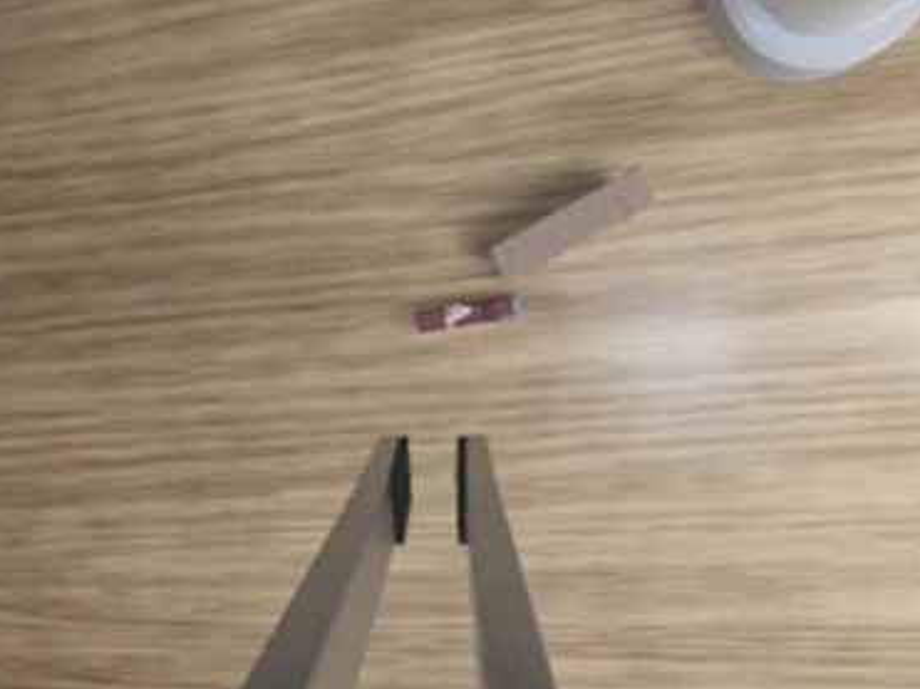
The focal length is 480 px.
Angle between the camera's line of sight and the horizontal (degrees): 78 degrees
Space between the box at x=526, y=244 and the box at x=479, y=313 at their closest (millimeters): 9 mm
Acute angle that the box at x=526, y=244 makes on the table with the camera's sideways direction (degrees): 29 degrees
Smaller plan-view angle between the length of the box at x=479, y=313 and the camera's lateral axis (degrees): 10 degrees
